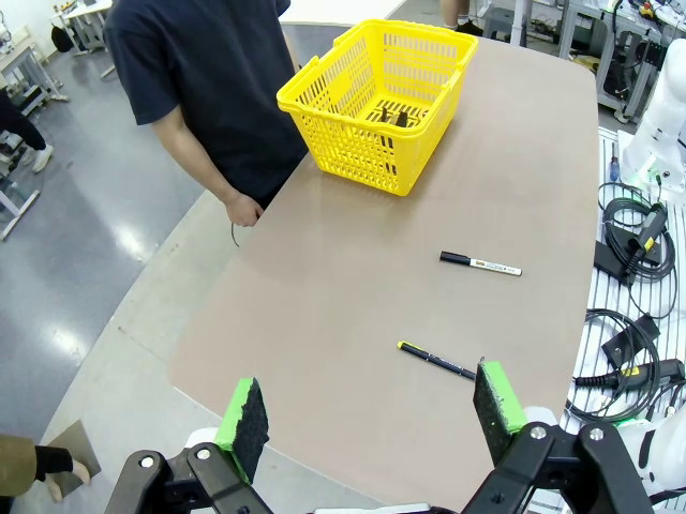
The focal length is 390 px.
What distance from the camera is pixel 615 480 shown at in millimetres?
66

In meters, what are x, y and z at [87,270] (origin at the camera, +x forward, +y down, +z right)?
(1.878, 0.055, -1.445)

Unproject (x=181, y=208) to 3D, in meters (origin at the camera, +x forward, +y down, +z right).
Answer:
(2.009, -0.289, -0.884)

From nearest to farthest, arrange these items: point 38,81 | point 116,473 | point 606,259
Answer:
point 606,259, point 116,473, point 38,81

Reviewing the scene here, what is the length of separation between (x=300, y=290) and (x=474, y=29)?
2.908 meters

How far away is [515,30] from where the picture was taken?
1930 mm

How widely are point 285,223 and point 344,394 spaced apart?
32.4 cm

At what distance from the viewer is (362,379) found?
21.06 inches

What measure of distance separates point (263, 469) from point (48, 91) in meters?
4.647

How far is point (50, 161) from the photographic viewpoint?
2.556 meters

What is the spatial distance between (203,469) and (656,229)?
0.994m

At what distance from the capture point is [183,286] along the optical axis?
67.78 inches

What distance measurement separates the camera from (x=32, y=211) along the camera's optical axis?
2257 millimetres

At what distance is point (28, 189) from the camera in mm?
2424

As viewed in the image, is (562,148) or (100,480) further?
(100,480)

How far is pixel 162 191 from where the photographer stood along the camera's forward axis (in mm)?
2112

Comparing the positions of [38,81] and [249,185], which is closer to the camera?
[249,185]

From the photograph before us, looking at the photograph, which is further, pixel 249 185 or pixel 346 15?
pixel 346 15

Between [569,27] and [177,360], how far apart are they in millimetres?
2434

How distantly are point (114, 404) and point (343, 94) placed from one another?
5.166 ft

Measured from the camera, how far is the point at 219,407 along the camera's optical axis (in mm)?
536

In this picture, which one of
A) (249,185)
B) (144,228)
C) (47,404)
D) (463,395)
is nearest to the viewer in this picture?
(463,395)

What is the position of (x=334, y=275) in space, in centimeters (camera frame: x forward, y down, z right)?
(62.7, 2.4, -1.1)
